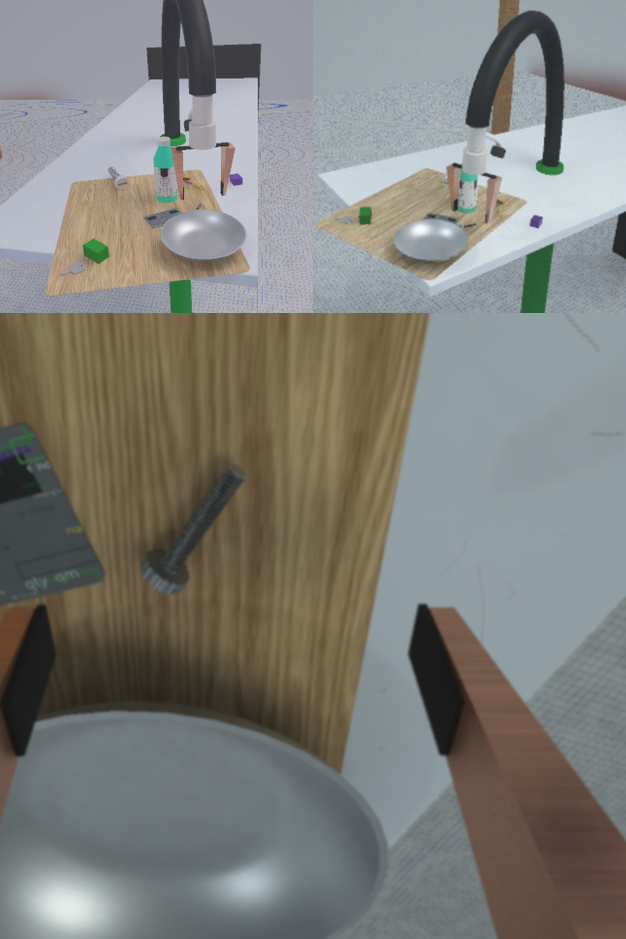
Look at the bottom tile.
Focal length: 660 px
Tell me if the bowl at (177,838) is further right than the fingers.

no

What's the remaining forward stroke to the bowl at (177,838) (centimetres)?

About 3.8 centimetres along the axis.

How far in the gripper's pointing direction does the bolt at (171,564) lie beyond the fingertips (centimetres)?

About 3.2 centimetres, forward only.

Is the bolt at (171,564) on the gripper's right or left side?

Hmm, left.

